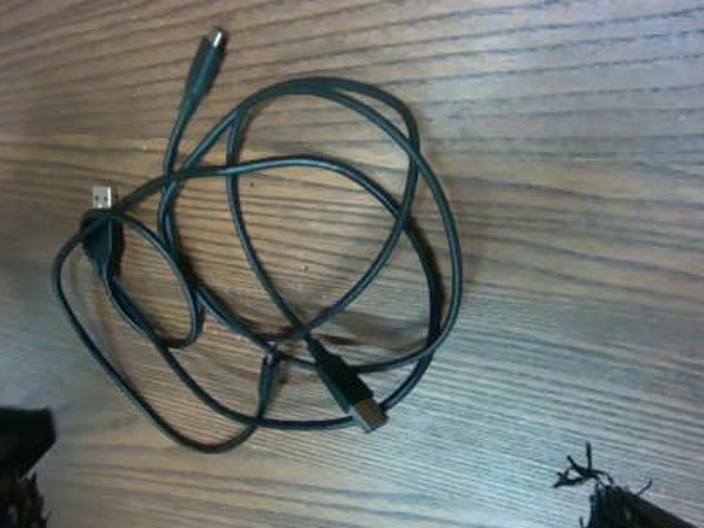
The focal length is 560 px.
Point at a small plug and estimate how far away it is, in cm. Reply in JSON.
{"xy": [344, 382], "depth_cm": 24.2}
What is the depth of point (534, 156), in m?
0.210
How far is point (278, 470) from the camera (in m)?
0.308
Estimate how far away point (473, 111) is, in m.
0.213
